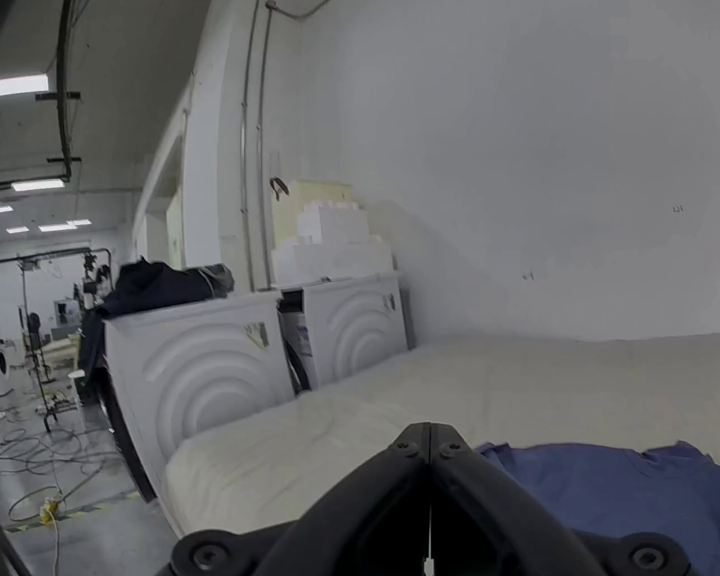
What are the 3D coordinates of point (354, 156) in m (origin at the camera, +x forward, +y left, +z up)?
(1.811, 0.055, 0.782)

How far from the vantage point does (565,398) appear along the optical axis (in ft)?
1.90

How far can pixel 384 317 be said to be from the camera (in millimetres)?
1417

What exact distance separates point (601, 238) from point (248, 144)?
2.05m

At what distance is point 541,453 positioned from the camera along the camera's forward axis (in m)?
0.42

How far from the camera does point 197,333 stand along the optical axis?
2.742 feet

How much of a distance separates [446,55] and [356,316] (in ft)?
4.45

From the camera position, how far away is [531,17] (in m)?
0.95

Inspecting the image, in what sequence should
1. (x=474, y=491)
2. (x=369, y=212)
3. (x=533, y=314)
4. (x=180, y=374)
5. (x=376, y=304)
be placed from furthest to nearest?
(x=369, y=212)
(x=376, y=304)
(x=533, y=314)
(x=180, y=374)
(x=474, y=491)

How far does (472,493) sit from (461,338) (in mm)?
1378

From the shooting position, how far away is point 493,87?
45.69 inches

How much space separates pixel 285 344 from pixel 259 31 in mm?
2346

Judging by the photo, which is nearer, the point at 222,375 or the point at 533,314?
the point at 222,375

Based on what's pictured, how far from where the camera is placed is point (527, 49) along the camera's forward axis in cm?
101.0

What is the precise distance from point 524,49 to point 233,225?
1.80 metres

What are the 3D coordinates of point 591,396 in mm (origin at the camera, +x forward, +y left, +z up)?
(552, -502, -249)

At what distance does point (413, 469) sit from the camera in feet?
0.25

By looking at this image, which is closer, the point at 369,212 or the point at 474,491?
the point at 474,491

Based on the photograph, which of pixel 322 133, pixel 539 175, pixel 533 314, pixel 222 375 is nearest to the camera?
pixel 222 375

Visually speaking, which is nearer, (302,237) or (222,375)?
(222,375)

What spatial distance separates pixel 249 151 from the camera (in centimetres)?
190.6

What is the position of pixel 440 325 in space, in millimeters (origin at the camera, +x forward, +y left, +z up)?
(1526, -393, -189)

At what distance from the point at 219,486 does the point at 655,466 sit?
74.4cm
